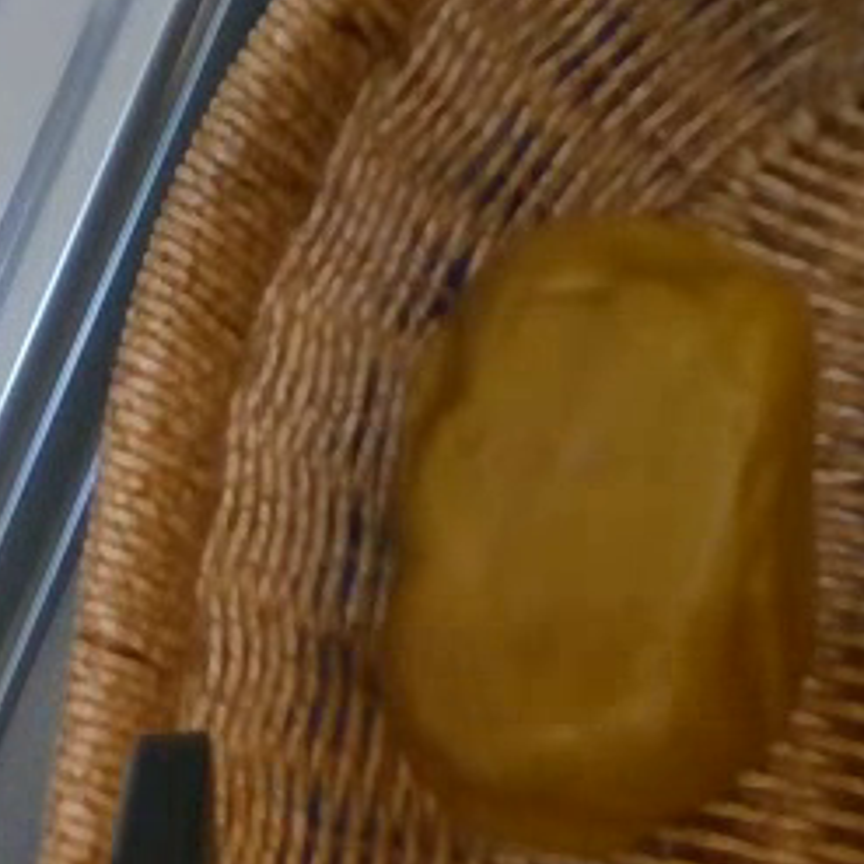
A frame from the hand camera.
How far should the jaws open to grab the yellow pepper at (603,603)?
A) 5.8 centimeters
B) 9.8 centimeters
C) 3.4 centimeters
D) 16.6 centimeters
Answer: A
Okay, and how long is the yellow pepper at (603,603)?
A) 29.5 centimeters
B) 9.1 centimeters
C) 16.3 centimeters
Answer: B
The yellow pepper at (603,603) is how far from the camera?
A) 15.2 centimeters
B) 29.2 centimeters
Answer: B
